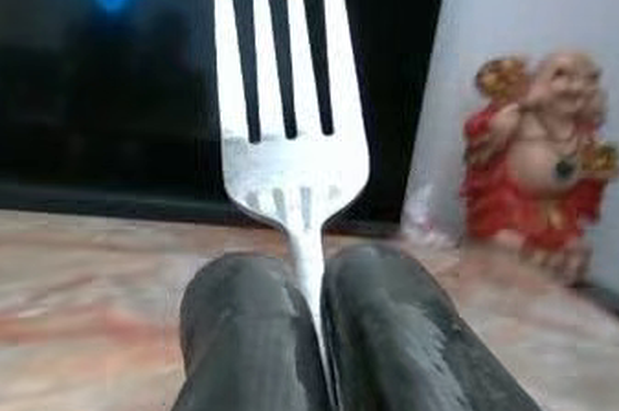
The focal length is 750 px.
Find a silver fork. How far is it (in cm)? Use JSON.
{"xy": [287, 180], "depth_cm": 11.7}
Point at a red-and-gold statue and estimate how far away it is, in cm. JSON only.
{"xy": [540, 169], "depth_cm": 145.1}
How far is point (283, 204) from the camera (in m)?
0.115
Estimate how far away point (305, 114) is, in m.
0.120
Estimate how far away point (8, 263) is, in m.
0.738
